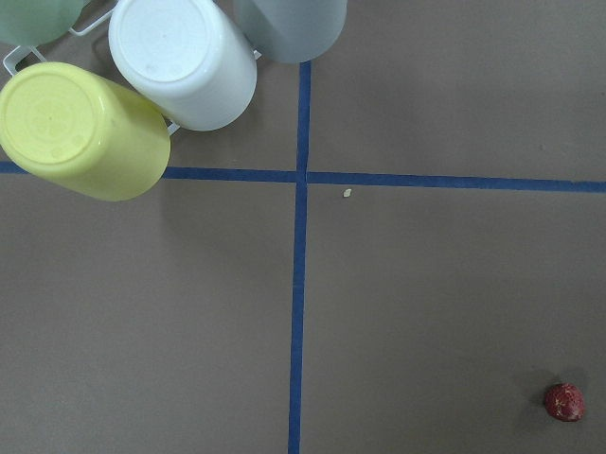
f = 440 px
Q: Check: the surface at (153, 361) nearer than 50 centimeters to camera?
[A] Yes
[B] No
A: A
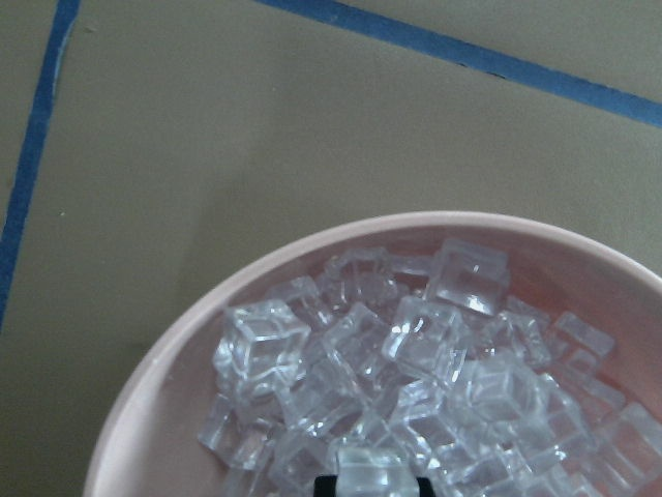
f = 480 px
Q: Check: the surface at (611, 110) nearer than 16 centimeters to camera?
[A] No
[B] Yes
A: A
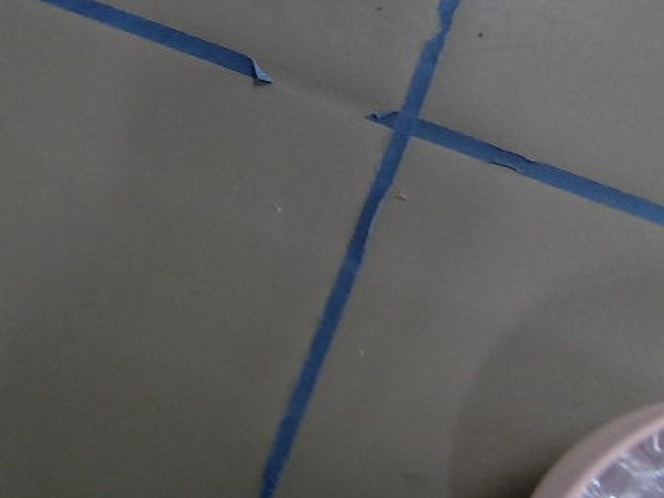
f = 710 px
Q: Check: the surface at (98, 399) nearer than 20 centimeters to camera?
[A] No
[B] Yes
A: A
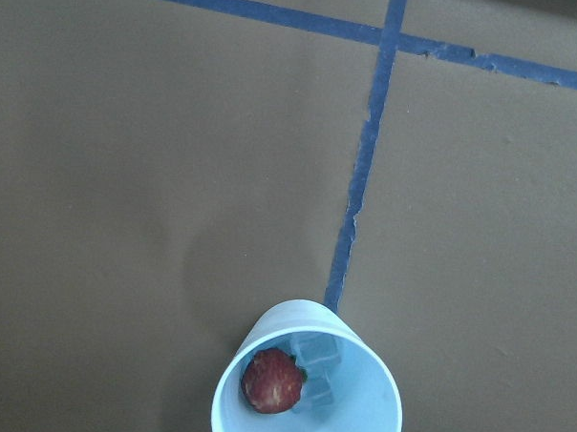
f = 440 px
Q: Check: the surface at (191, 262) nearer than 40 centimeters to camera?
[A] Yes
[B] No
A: A
